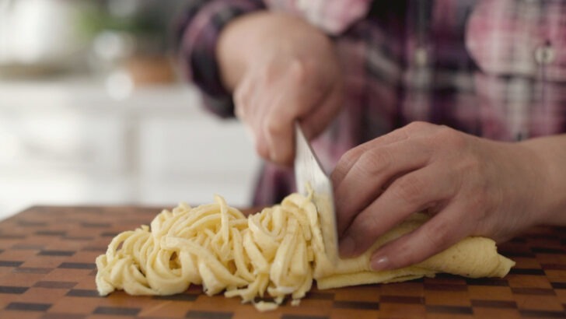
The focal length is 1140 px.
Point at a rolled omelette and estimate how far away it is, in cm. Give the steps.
Location: (263, 255)
Edges: (102, 255), (512, 261)
Size in the image = sqrt((512 - 102)^2 + (261 - 255)^2) = 410 px
Real size: about 26.1 cm
Depth = focal length * real size / size in the image = 1140 * 26.1 / 410 = 72.6 cm
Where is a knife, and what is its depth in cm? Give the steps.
Location: (318, 187)
Edges: (295, 123), (337, 258)
Size in the image = sqrt((337 - 295)^2 + (258 - 123)^2) = 141 px
Real size: about 9.0 cm
Depth = focal length * real size / size in the image = 1140 * 9.0 / 141 = 72.8 cm
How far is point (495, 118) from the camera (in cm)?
106.4
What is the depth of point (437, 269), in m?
0.728
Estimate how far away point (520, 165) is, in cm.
76.4
